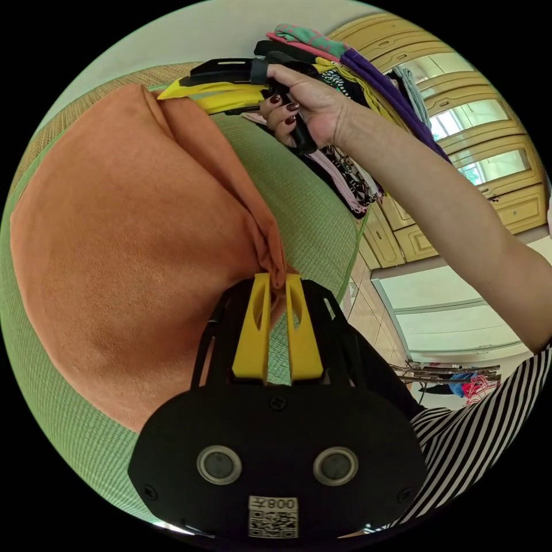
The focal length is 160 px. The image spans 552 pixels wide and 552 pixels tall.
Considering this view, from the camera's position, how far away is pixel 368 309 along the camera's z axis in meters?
1.748

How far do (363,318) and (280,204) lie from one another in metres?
1.755

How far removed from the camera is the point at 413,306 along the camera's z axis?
5.525 ft

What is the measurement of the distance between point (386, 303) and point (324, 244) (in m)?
2.174

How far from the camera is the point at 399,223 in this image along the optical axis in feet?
3.761

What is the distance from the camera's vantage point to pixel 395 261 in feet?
4.976

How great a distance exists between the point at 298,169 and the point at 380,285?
1.899 m

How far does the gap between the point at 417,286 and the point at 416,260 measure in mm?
311

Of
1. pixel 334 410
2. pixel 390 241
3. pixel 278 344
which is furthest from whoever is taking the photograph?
pixel 390 241

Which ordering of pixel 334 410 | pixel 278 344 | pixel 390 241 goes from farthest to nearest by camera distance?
pixel 390 241 > pixel 278 344 > pixel 334 410

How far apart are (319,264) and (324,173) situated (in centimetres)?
28.6

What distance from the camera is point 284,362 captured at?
0.765 feet

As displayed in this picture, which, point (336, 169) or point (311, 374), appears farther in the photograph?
point (336, 169)

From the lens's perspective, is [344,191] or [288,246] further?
[344,191]

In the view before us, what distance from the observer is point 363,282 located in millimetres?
1735

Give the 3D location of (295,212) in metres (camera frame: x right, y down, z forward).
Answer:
(0.033, -0.140, 0.308)

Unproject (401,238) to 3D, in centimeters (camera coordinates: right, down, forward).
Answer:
(118.5, -41.2, 126.0)

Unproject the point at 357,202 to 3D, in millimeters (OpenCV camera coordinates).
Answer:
(233, -234, 412)

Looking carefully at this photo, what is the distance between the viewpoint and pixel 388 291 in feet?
5.779

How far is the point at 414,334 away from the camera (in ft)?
6.770

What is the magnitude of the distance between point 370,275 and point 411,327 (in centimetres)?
126.5

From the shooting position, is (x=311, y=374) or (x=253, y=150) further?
(x=253, y=150)

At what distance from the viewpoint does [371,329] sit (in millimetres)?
1759
